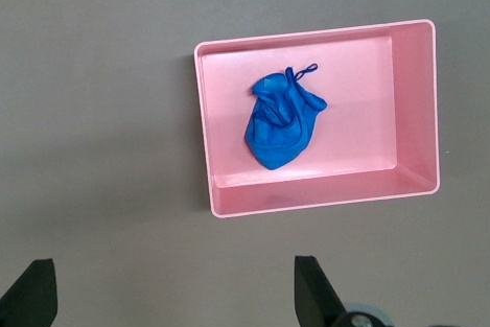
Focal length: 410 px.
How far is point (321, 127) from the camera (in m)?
0.639
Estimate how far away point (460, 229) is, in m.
0.665
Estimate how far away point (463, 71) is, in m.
0.630
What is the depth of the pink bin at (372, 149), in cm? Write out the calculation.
Real span ≈ 33.1 cm
Opposite edges: (204, 130), (436, 107)
Span in the image = √((436 − 204)² + (130 − 107)²) = 233 px
Distance from the camera = focal length × real span ÷ span in the image = 410 × 33.1 ÷ 233 = 58.2 cm
